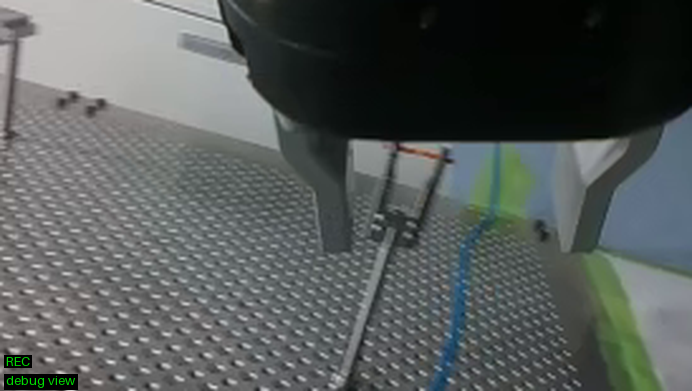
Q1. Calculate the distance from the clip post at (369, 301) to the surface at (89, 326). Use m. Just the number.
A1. 0.172

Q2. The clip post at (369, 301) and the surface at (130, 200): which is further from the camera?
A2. surface at (130, 200)

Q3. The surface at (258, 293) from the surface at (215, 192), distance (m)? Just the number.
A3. 0.173

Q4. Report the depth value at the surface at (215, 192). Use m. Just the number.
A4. 0.713

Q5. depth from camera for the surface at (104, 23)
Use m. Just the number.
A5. 1.292

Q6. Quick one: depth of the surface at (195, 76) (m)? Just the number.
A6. 1.310

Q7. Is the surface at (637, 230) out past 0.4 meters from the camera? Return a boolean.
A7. true

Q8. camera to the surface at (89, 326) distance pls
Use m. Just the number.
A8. 0.482

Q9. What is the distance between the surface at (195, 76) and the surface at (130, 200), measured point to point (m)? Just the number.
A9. 0.689

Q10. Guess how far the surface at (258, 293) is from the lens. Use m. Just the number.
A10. 0.567

